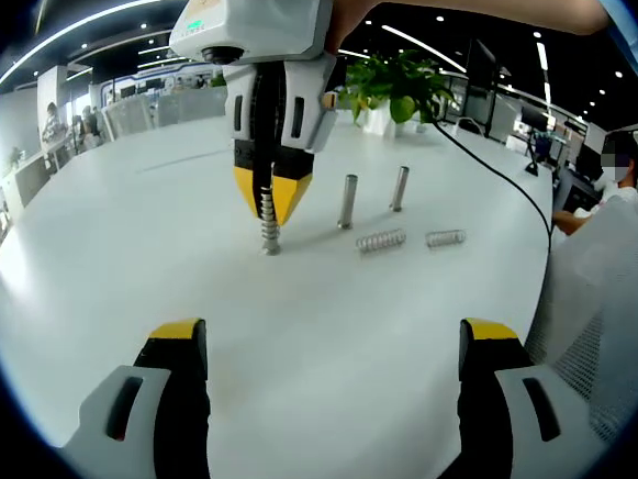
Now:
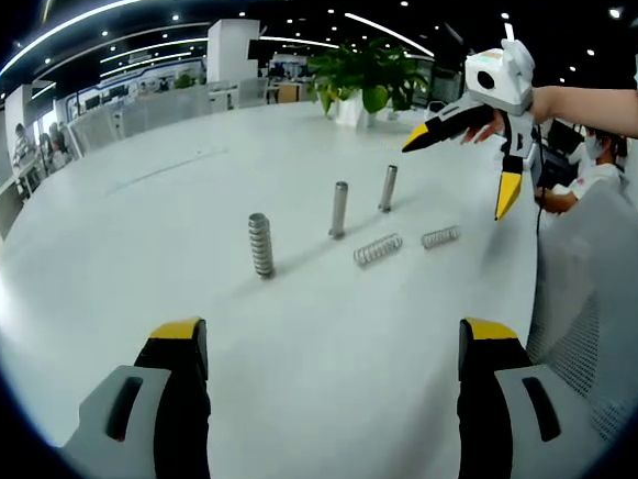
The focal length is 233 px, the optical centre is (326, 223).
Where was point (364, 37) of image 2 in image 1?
[400, 51]
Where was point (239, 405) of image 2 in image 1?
[222, 359]
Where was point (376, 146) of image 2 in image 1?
[398, 155]
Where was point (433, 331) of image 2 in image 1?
[423, 322]
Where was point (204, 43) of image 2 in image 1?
hidden
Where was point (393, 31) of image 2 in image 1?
[429, 46]
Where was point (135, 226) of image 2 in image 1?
[161, 202]
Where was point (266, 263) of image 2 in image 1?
[273, 238]
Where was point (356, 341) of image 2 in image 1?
[344, 318]
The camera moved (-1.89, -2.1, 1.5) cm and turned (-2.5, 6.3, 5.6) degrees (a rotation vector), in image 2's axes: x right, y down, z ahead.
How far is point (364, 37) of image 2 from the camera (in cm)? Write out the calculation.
In image 1: (400, 51)
Lens distortion: too large to triangulate
Estimated depth: about 446.5 cm
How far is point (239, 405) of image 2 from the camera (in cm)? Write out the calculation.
In image 1: (222, 359)
Lens distortion: too large to triangulate
Estimated depth: about 10.0 cm
